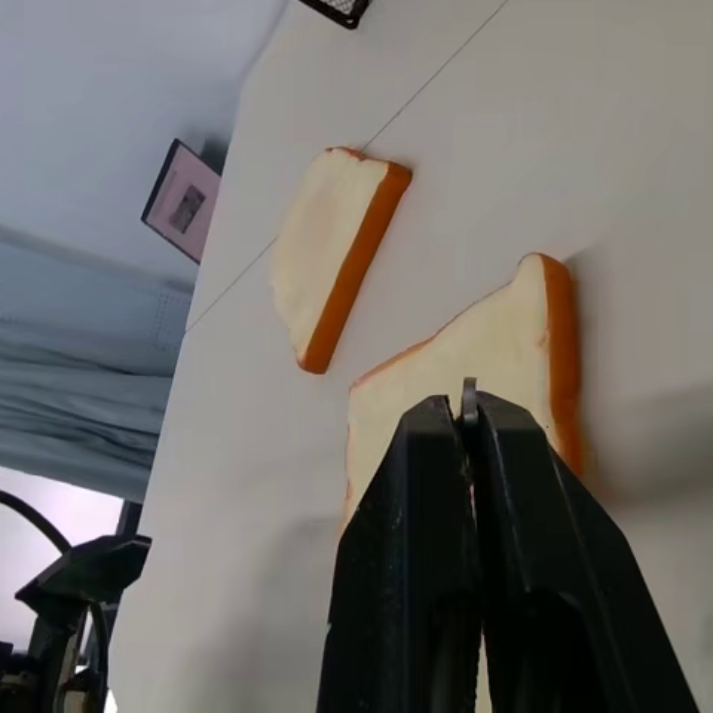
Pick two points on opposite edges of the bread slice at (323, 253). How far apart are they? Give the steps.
True size ≈ 10.3 cm
Edges: (289, 330), (366, 158)
Size in pixels = √((366 - 289)² + (330 - 158)²) = 188 px
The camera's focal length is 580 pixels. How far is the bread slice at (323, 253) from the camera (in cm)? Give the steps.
Depth = focal length × true size / size in pixels = 580 × 10.3 / 188 = 31.8 cm
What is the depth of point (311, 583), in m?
0.25
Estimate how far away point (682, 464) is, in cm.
12.0
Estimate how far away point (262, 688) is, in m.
0.26
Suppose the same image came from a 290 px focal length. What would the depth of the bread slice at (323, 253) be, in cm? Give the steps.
Depth = focal length × true size / size in pixels = 290 × 10.3 / 188 = 15.9 cm
